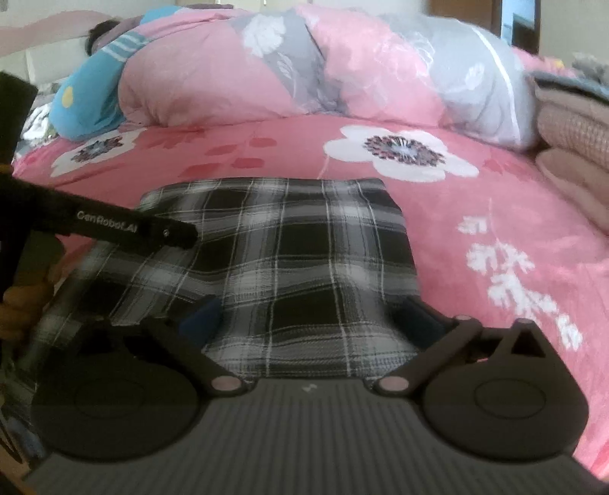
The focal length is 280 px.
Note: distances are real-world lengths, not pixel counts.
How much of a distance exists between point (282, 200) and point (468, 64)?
0.48m

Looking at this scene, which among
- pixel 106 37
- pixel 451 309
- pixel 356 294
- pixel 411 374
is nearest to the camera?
pixel 411 374

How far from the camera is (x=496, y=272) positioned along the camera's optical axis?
19.7cm

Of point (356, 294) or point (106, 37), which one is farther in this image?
point (106, 37)

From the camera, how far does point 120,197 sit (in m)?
0.30

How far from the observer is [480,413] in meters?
0.04

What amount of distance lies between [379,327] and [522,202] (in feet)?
1.11

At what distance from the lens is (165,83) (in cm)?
46.8

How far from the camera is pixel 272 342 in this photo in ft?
0.39

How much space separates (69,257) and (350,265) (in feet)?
0.81

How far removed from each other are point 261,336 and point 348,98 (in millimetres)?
533

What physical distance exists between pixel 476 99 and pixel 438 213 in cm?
35.7

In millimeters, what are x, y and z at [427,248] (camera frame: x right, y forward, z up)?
(98, 224, -11)

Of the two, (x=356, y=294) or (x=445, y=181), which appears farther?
(x=445, y=181)

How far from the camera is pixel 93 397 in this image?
0.138ft

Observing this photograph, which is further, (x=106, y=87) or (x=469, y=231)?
(x=106, y=87)

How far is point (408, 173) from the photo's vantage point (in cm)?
36.6

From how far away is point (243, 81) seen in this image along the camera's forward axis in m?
0.49

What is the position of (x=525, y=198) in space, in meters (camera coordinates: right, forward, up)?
(0.312, 0.328, 0.051)

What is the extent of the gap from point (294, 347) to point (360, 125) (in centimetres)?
51.0

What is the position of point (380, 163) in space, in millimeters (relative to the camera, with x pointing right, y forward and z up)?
(100, 390, 99)

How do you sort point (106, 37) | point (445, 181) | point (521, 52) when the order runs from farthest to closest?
point (106, 37) → point (521, 52) → point (445, 181)

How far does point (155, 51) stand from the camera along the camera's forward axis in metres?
0.44
